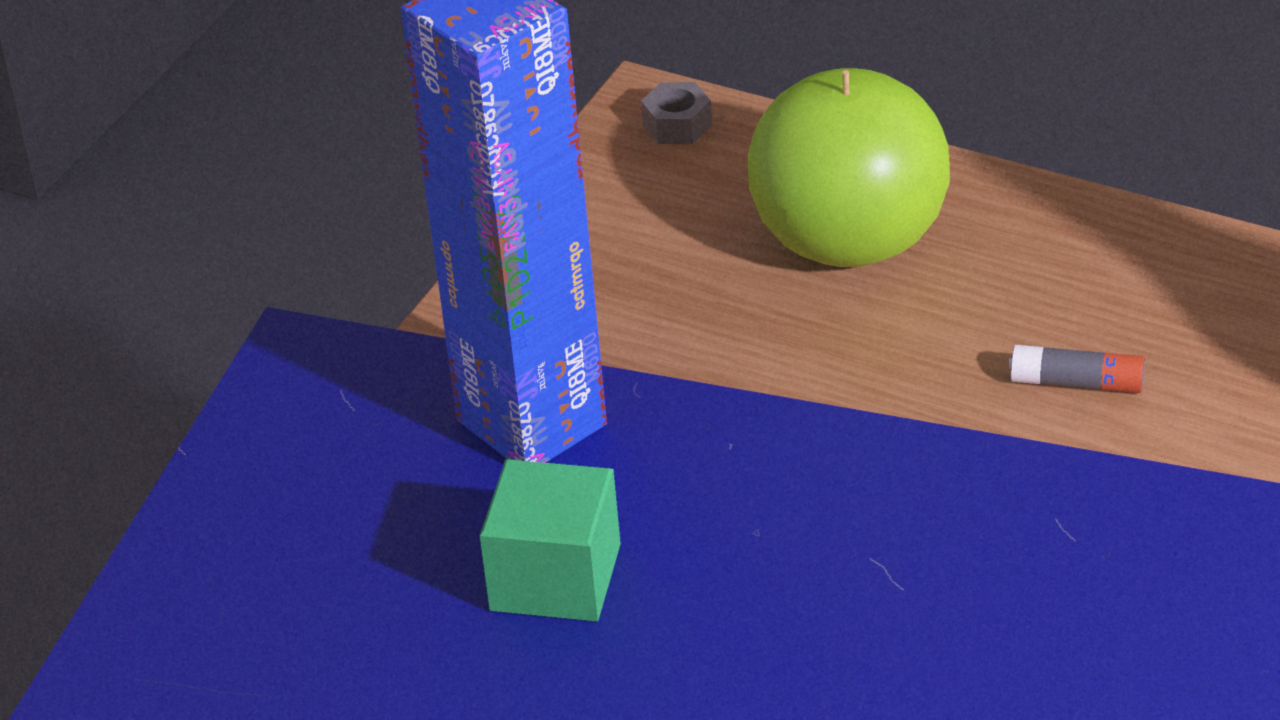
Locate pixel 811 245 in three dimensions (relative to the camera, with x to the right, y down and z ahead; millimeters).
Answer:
(68, -45, 1343)

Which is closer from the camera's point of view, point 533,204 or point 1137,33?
point 533,204

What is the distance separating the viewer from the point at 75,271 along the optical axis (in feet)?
8.252

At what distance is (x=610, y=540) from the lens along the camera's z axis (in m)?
1.239

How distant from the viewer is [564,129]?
1210 millimetres

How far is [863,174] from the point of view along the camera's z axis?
1322 mm

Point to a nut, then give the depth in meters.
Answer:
[676, 113], 1.435 meters

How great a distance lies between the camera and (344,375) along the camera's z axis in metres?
1.341

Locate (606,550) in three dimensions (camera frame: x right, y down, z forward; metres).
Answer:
(-0.012, 0.069, 1.234)

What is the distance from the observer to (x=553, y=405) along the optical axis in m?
1.281

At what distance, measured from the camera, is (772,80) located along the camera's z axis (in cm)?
263.6

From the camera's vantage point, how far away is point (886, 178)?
1.324 meters

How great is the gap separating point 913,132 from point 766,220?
69 mm

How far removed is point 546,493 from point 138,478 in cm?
116.0

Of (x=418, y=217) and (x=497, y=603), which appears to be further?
(x=418, y=217)

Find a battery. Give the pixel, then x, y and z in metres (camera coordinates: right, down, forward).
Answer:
[1077, 368], at (0.167, 0.003, 1.300)

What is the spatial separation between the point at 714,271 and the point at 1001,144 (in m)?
1.211

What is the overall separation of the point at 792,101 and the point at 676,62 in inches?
52.16

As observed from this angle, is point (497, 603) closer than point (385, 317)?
Yes
